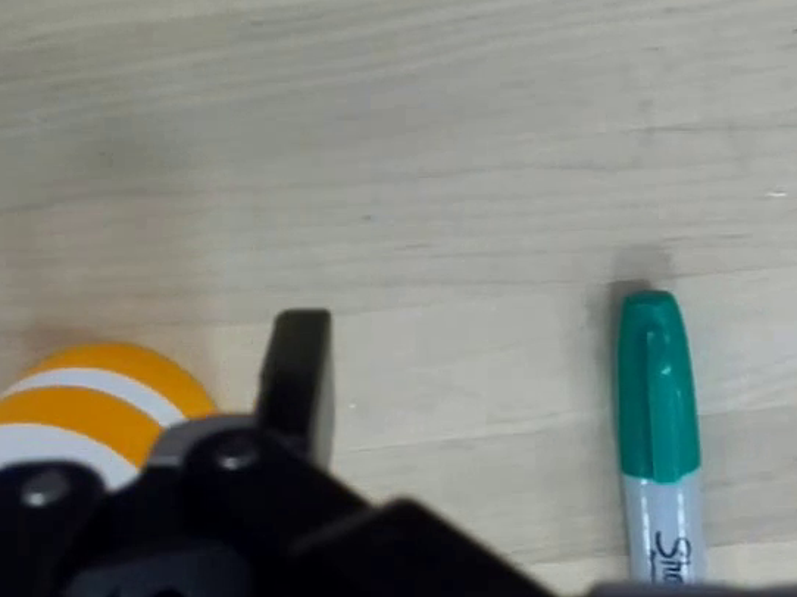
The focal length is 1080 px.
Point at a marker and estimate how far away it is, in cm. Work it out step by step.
Pixel: (656, 409)
Edges: (618, 441), (697, 434)
Size in pixels = √((697 - 618)² + (441 - 434)²) = 79 px
Real size ≈ 2.1 cm
Depth = focal length · real size / size in pixels = 1080 · 2.1 / 79 = 28.7 cm
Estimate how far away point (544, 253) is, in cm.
29.9
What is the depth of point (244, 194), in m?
0.296
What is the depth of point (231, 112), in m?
0.290
